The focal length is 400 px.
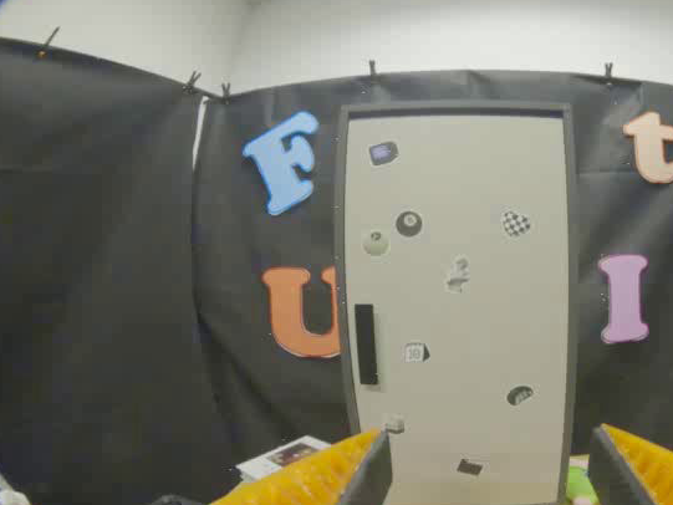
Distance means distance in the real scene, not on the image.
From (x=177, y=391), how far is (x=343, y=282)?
2.997 ft

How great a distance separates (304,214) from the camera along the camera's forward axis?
128.7cm

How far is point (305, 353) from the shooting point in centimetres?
124.8

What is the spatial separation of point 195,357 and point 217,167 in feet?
2.42

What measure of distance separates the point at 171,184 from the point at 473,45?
3.961 ft

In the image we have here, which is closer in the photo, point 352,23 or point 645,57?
point 645,57

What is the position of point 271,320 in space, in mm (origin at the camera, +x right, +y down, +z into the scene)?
(-222, 244, 1294)

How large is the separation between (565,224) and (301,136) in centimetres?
97.7

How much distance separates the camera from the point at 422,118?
2.091ft

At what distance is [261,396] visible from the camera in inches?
50.18

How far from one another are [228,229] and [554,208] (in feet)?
3.45

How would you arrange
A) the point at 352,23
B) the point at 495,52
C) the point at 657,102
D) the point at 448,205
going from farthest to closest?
the point at 352,23 → the point at 495,52 → the point at 657,102 → the point at 448,205

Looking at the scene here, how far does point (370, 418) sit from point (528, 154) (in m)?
0.58

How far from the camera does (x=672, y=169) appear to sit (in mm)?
932

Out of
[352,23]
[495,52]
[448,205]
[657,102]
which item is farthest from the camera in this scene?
[352,23]

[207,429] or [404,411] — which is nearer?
[404,411]

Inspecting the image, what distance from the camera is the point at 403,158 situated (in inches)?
25.21

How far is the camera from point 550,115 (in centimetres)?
58.1

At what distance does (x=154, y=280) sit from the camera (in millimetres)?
1207

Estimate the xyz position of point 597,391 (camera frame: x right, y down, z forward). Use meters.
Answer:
(0.799, 0.517, 1.001)

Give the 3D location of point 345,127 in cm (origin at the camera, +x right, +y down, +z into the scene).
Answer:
(0.2, -24.6, 67.1)

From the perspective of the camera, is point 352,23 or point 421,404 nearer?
point 421,404

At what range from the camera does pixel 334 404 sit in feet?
3.93
